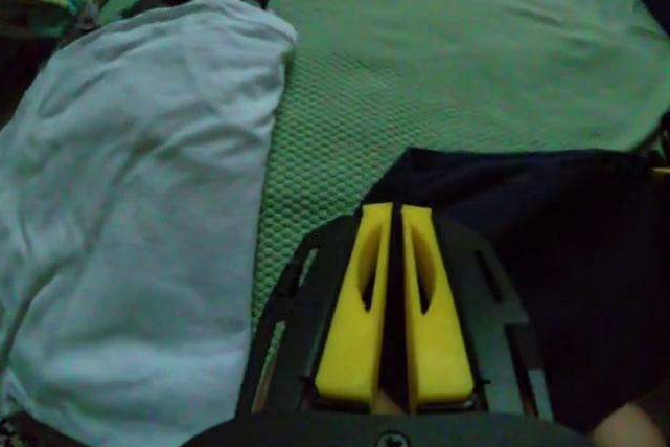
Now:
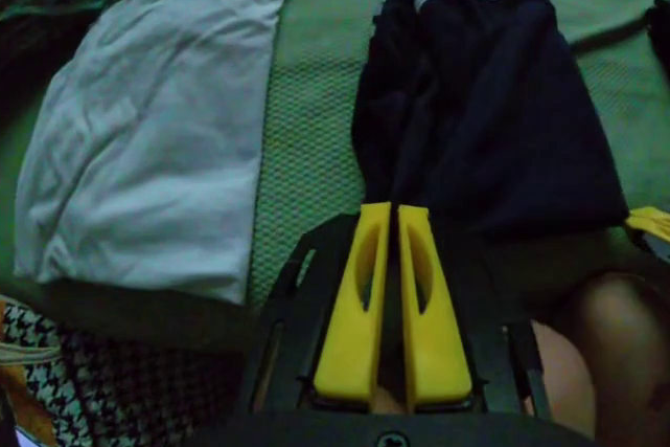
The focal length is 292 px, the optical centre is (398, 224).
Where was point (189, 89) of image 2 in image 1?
[151, 225]
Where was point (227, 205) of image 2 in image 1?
[211, 391]
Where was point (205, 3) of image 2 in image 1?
[174, 84]
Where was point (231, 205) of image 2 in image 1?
[216, 391]
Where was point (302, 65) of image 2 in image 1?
[303, 200]
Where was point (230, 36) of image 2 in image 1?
[207, 148]
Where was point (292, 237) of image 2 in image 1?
hidden
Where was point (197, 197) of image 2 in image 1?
[174, 376]
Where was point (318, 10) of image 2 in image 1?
[325, 111]
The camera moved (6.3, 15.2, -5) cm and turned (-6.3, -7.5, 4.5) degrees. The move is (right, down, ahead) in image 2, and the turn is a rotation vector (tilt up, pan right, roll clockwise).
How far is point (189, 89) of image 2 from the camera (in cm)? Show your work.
Match in image 1: (151, 225)
Lens distortion: too large to triangulate
Depth by eye ~ 27.3 cm
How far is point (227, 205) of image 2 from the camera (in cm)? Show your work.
Match in image 1: (211, 391)
Lens distortion: too large to triangulate
Depth by eye ~ 28.3 cm
